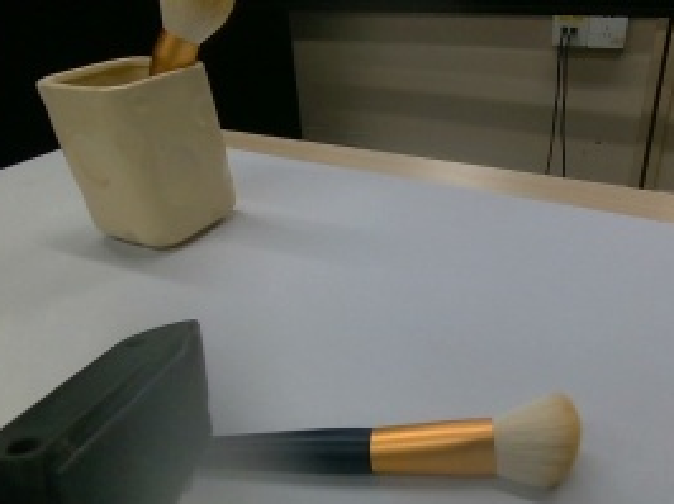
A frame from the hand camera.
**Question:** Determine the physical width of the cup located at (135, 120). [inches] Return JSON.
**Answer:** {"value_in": 3.8}

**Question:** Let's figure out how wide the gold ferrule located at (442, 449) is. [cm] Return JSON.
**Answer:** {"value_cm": 1.8}

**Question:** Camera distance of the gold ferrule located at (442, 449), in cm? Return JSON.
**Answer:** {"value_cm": 20.3}

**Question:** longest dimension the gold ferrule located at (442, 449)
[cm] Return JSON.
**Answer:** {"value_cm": 4.5}

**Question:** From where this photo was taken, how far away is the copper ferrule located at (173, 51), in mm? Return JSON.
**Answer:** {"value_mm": 344}

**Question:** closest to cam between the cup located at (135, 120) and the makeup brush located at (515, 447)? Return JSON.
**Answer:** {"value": "makeup brush"}

